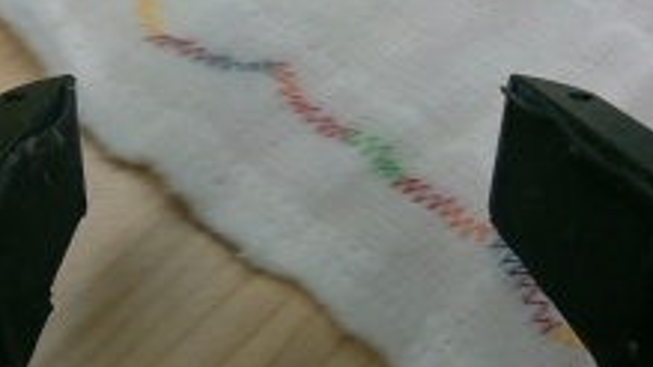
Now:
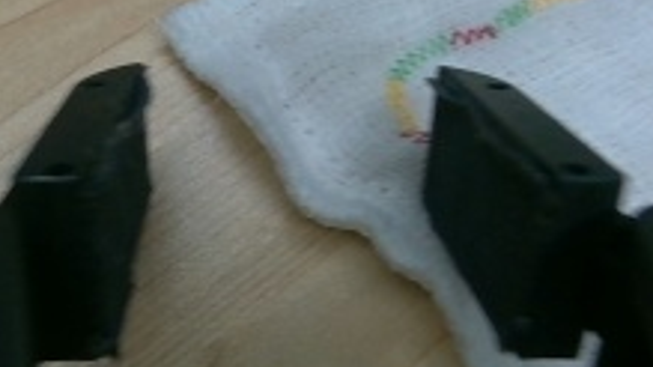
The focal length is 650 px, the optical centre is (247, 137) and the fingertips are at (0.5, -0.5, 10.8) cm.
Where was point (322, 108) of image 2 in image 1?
[87, 24]
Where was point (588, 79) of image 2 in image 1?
out of view
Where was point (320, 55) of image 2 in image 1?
out of view
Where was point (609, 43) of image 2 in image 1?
out of view
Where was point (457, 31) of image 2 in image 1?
out of view
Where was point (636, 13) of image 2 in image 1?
out of view
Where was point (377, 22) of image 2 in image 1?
out of view
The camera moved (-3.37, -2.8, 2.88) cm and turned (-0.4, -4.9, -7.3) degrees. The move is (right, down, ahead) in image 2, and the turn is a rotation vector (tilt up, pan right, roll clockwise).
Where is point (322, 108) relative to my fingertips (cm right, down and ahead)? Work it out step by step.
Match in image 1: (87, 24)
Lens distortion: small
Without the rotation = (87, 24) rotated by (0.4, 4.9, 7.3) degrees = (160, 6)
Disparity in x = 160 − 322 = -162 px
Pixels from centre = 160 − 247 = -87 px
Depth = (focal length × move right − pixels from centre × move ahead) / disparity = (650 × (-3.37) − (-87) × 2.88) / (-162) = (-2190.5 − (-250.56)) / (-162) = -1939.94 / (-162) = 12.0 cm
Right of the camera = (x − centre x) × depth / focal length = (322 − 247) × 12.0 / 650 = 1.4 cm
Down from the camera = (y − centre y) × depth / focal length = (108 − 137) × 12.0 / 650 = -0.5 cm
Offset = (right, down, depth) − fingertips = (1.4, -0.5, 12.0) − (0.5, -0.5, 10.8) = (0.9, 0.0, 1.2) cm
Is that point where the fingertips would close? maybe
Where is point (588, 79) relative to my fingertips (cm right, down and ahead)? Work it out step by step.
Match in image 1: out of view, so can't triangulate
Depth ≈ 12.2 cm
Right of the camera = (x − centre x) × depth / focal length = (588 − 247) × 12.2 / 650 = 6.4 cm
Down from the camera = (y − centre y) × depth / focal length = (79 − 137) × 12.2 / 650 = -1.1 cm
Offset = (right, down, depth) − fingertips = (6.4, -1.1, 12.2) − (0.5, -0.5, 10.8) = (5.9, -0.6, 1.4) cm
Is that point where the fingertips would close? no
